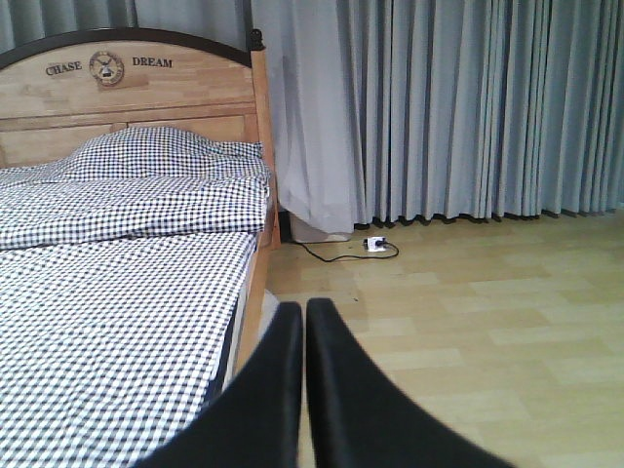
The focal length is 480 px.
Depth of the headboard at (x=127, y=88) from the viewer?
=> About 2.4 meters.
In this picture, how far from the camera is the bed at (x=127, y=292)?
=> About 1.2 meters.
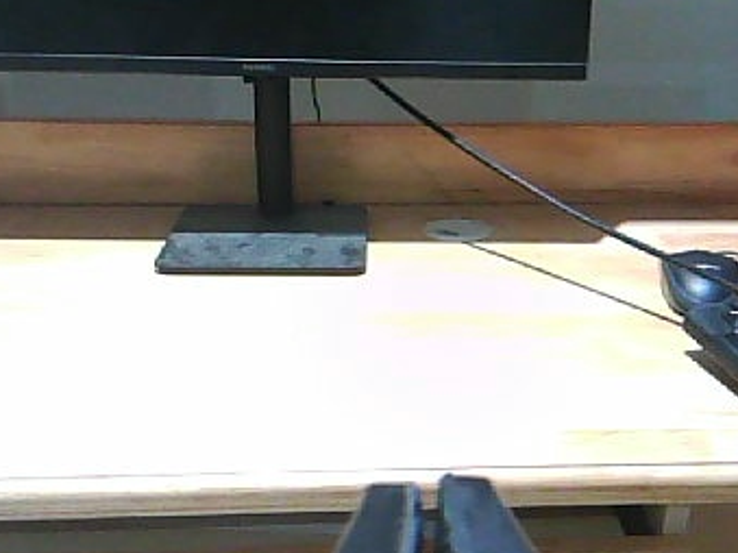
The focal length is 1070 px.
Depth of the mouse at (x=702, y=279) from the viewer?
=> About 0.8 meters.
In this picture, how far from the camera is the point at (x=355, y=129)?
=> About 1.1 meters.
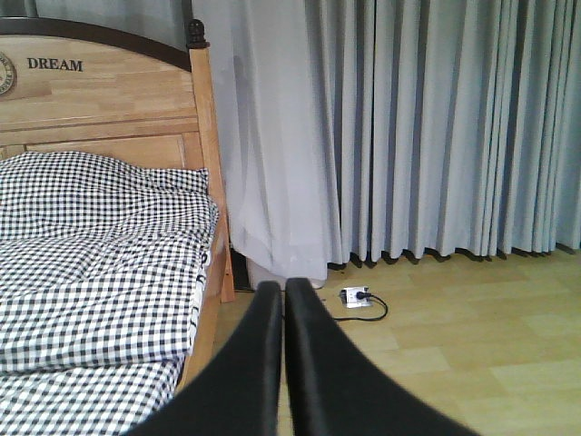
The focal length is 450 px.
Depth of the point at (x=45, y=90) from the viewer?
=> About 1.6 meters.
In this picture, how far from the camera is the headboard at (x=100, y=100)?
=> About 1.6 meters.
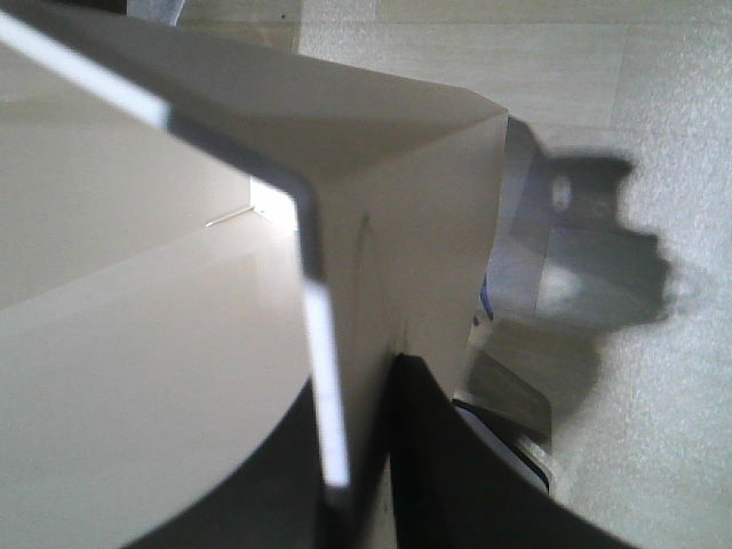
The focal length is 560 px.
Depth of the point at (x=368, y=49) from the viewer?
=> About 0.8 meters.
In this picture, how far from the camera is the point at (x=445, y=49)?
=> About 0.8 meters.
